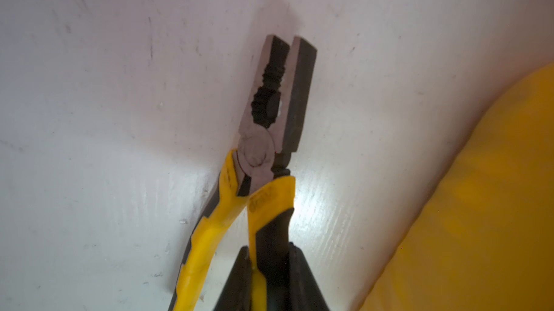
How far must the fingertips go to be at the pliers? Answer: 2.3 cm
